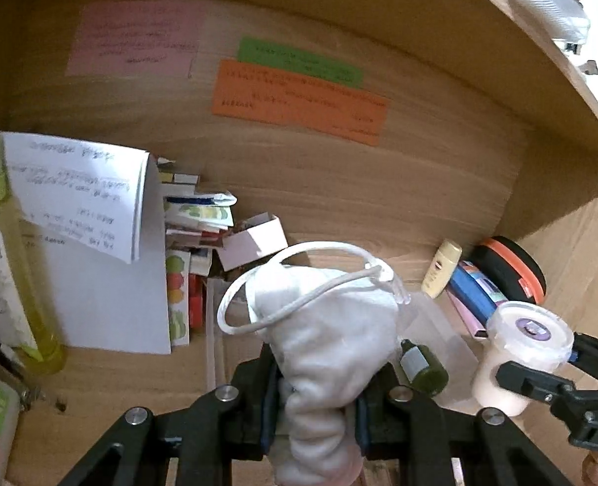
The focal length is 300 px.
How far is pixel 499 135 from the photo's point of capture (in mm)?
395

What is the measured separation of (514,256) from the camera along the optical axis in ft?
1.313

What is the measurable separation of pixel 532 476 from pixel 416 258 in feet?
1.540

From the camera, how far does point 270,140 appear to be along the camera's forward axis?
329mm

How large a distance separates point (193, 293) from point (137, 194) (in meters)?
0.147

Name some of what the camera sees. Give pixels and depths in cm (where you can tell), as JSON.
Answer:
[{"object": "yellow spray bottle", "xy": [13, 271]}, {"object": "grey drawstring pouch", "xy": [328, 339], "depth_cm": 7.3}, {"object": "small dark green bottle", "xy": [422, 367], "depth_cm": 26.9}]

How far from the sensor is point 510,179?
448 millimetres

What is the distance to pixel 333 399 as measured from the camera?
0.221 ft

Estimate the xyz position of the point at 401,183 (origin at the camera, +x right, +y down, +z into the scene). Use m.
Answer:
(0.143, -0.085, 0.403)

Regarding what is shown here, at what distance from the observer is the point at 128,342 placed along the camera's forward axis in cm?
25.6

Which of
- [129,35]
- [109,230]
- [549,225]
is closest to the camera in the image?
[109,230]

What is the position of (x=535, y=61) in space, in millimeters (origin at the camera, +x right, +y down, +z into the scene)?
(175, -143, 146)

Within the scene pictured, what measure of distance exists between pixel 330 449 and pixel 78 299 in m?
0.257

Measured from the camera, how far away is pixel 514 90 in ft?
0.828

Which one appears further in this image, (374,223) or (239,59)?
(374,223)

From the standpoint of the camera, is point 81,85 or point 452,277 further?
point 452,277

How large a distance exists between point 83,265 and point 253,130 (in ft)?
0.725

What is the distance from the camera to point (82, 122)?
249mm
